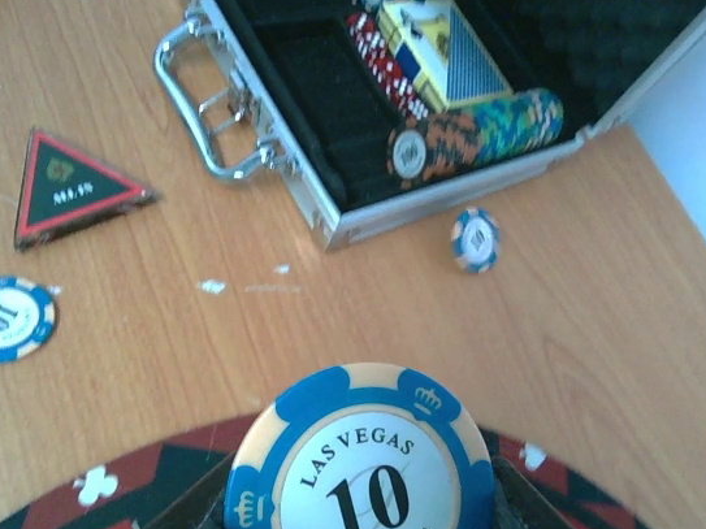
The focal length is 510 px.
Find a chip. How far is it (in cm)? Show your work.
Location: (359, 491)
Edges: (226, 488), (493, 488)
Span in the image = 493 − 226 = 267 px
Physical span ≈ 3.9 cm
Distance = focal length × physical span / span in the image = 510 × 3.9 / 267 = 7.4 cm
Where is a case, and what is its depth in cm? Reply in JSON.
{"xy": [593, 47], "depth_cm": 33.1}
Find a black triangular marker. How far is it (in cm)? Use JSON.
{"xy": [70, 190], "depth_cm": 24.5}
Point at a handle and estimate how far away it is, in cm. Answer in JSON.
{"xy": [191, 30], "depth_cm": 28.9}
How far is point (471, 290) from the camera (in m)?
0.310
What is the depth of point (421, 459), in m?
0.073
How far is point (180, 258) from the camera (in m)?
0.259
